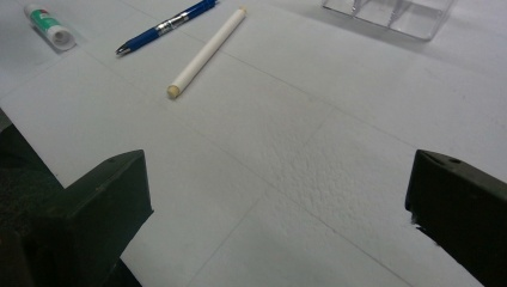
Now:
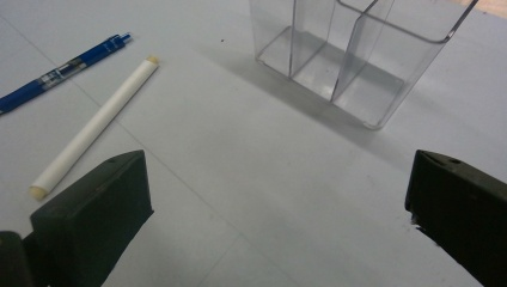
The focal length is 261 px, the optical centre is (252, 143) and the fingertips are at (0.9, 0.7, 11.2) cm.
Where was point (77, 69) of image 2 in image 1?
[181, 21]
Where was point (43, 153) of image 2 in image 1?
[167, 73]
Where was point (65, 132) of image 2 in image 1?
[181, 59]
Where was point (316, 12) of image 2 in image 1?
out of view
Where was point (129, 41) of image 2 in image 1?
[219, 2]
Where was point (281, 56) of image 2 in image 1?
[343, 3]
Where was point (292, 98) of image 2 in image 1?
[357, 28]
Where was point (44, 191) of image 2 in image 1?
[178, 91]
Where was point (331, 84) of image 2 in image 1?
[387, 16]
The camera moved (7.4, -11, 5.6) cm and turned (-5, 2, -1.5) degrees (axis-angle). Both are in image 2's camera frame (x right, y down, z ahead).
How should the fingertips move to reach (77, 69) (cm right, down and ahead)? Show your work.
Same point in image 1: (181, 21)
Lens distortion: small
With the camera's turn undone = (181, 21) rotated by (5, -2, 1.5) degrees = (171, -12)
Shift in x = 171 - 77 = 94 px
Pixels from centre = 171 - 252 = -81 px
Depth = (focal length * move right - pixels from centre * move ahead) / shift = (261 * 7.4 - (-81) * 5.6) / 94 = (1931.4 - (-453.6)) / 94 = 2385 / 94 = 25.4 cm
Right of the camera ~ -17.3 cm
Down from the camera ~ -7.2 cm
From the fingertips = (right, down, depth) - fingertips = (-17.3, -7.2, 25.4) - (0.9, 0.7, 11.2) = (-18.2, -7.9, 14.2) cm
Between the fingers? no
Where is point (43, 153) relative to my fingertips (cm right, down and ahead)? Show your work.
Same point in image 1: (167, 73)
Lens distortion: small
With the camera's turn undone = (167, 73) rotated by (5, -2, 1.5) degrees = (156, 44)
Shift in x = 156 - 43 = 113 px
Pixels from centre = 156 - 252 = -96 px
Depth = (focal length * move right - pixels from centre * move ahead) / shift = (261 * 7.4 - (-96) * 5.6) / 113 = (1931.4 - (-537.6)) / 113 = 2469 / 113 = 21.8 cm
Right of the camera ~ -17.7 cm
Down from the camera ~ 0.9 cm
From the fingertips = (right, down, depth) - fingertips = (-17.7, 0.9, 21.8) - (0.9, 0.7, 11.2) = (-18.6, 0.2, 10.6) cm
Between the fingers? no
